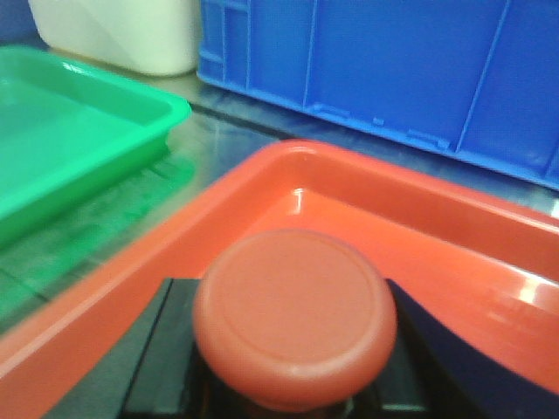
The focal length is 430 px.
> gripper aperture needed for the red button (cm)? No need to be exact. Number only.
4
